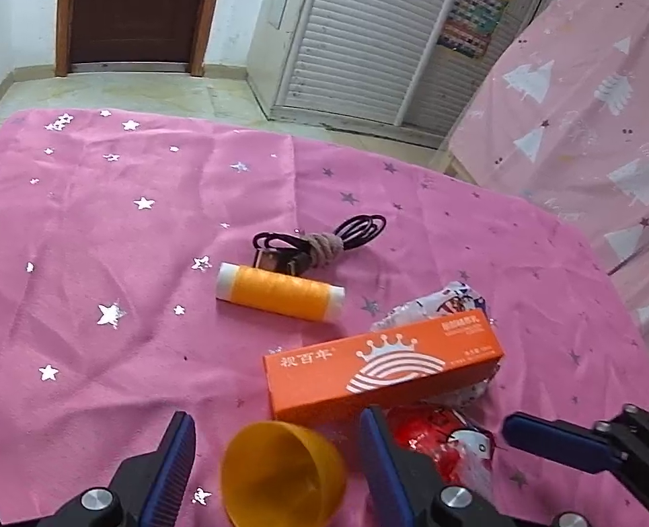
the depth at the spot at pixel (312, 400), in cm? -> 13.5 centimetres.
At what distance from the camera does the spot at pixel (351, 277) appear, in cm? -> 22.7 centimetres.
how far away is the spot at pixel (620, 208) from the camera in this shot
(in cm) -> 115.9 centimetres.
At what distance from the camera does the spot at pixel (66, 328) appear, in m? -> 0.146 metres.
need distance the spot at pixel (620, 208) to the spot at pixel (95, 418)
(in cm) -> 154.4 centimetres.
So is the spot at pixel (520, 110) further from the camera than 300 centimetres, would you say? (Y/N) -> N.
